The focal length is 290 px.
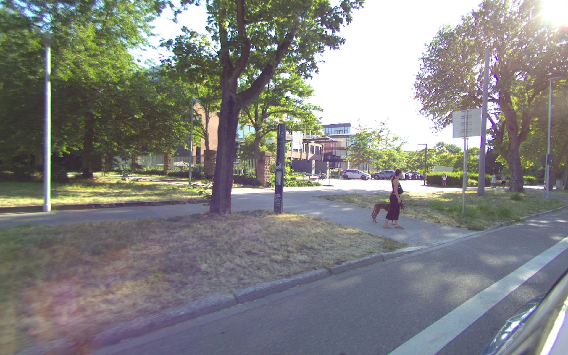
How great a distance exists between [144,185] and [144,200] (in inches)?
188

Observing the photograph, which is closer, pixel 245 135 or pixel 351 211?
pixel 351 211

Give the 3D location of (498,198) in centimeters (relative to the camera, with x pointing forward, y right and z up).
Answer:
(1801, 1337, -142)

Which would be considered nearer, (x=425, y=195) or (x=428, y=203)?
(x=428, y=203)

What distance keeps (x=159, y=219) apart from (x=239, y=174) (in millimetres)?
13447

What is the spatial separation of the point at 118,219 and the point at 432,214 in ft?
32.3

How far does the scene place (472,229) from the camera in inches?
339

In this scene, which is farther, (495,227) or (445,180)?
(445,180)

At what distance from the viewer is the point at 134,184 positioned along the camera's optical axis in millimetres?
14492

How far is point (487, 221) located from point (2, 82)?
65.4ft

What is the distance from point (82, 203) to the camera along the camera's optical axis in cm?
878

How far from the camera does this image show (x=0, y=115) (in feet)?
43.8

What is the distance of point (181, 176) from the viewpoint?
2269 centimetres

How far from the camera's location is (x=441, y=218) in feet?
31.8

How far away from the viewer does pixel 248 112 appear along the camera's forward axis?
66.6 ft

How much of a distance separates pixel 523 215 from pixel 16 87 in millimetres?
21439

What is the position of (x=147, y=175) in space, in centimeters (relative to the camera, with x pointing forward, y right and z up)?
(2338, -1060, -13)

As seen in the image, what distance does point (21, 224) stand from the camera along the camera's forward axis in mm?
5981

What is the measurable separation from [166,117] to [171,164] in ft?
30.5

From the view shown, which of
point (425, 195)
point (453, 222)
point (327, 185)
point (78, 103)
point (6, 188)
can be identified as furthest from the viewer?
point (327, 185)

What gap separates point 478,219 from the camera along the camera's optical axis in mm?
9695

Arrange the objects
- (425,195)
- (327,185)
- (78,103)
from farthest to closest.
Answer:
(327,185), (425,195), (78,103)

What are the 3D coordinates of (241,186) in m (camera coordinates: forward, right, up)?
(17.98, -2.39, -0.72)
